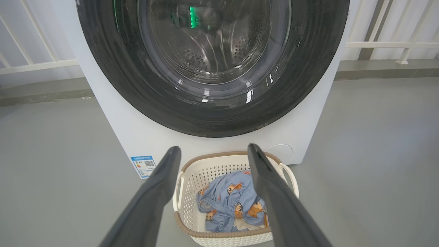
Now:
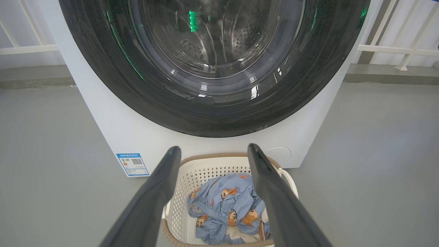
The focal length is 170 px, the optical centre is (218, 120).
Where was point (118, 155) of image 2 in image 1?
[132, 158]
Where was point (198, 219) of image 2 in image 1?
[207, 214]
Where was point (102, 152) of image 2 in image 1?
[116, 158]
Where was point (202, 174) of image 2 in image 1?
[209, 172]
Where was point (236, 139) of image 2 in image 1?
[239, 138]
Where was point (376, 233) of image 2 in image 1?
[377, 222]
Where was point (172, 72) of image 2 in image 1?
[179, 81]
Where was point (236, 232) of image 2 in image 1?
[243, 223]
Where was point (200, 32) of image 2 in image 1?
[201, 42]
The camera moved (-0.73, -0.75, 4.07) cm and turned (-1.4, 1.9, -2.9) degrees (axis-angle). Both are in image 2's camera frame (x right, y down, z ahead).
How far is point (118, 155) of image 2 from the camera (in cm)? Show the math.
In image 1: (132, 158)
Lens distortion: small
Corrected for the turn = (132, 158) rotated by (1.4, -1.9, 2.9) degrees = (123, 150)
Shift in x = 123 − 118 = 5 px, too small to triangulate
Estimated depth ≈ 46.6 cm
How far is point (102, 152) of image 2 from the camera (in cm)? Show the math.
In image 1: (116, 158)
Lens distortion: small
Corrected for the turn = (116, 158) rotated by (1.4, -1.9, 2.9) degrees = (107, 149)
Shift in x = 107 − 102 = 5 px, too small to triangulate
Estimated depth ≈ 63.8 cm
